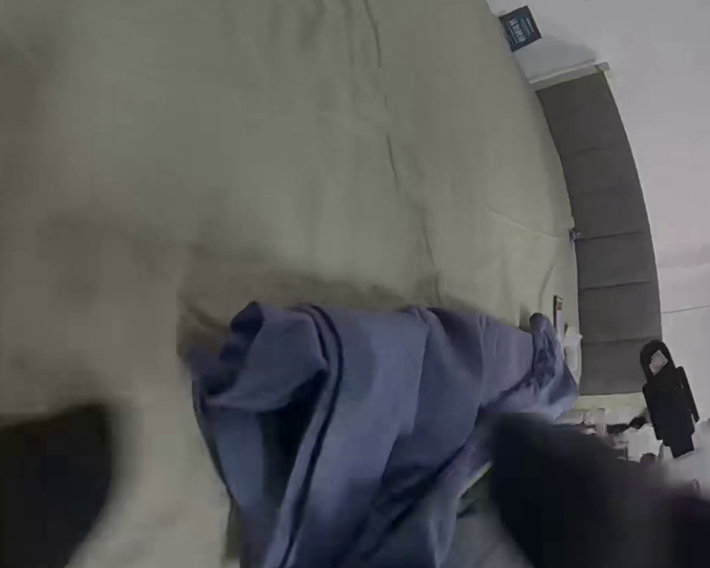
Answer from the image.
[request] From this vantage point, how far off is the spot at <90, 380>, in inches?
[reply] 3.7 inches
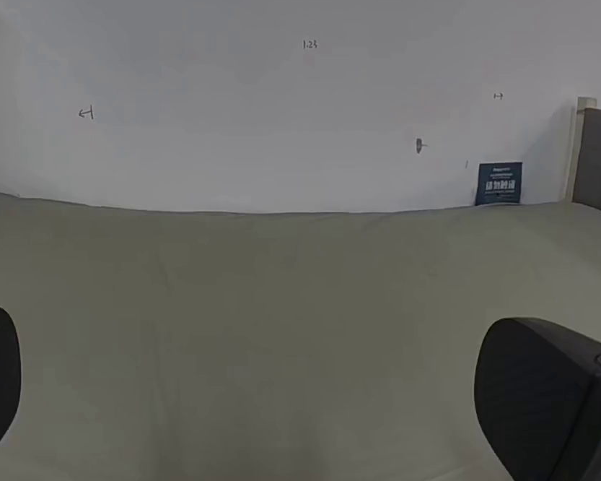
[request] From this vantage point, how far off is the spot at <45, 1>, in inches?
[reply] 33.8 inches
